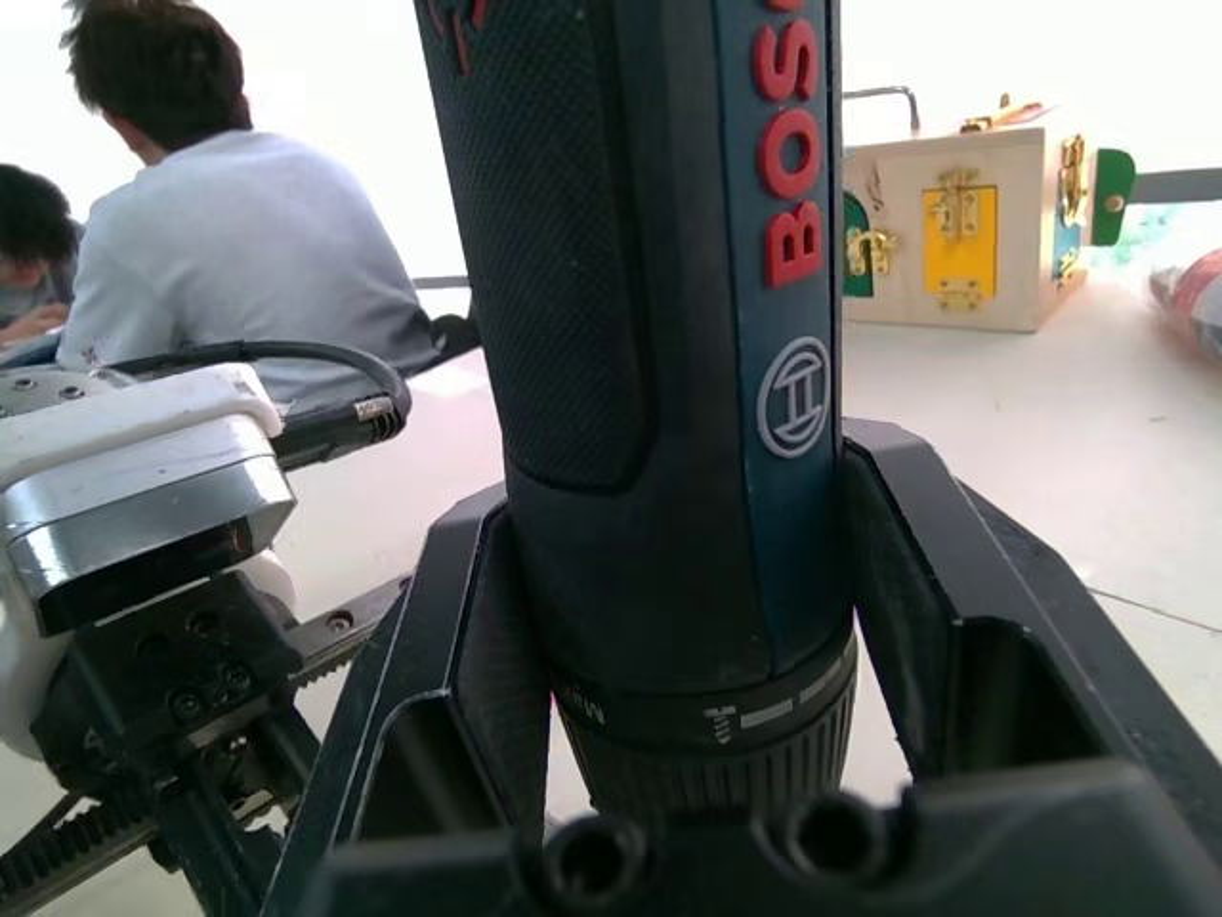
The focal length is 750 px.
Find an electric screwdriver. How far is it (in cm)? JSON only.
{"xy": [642, 148], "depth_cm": 5.8}
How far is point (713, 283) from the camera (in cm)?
6.2
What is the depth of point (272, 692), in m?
0.140
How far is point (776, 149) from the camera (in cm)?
6.1
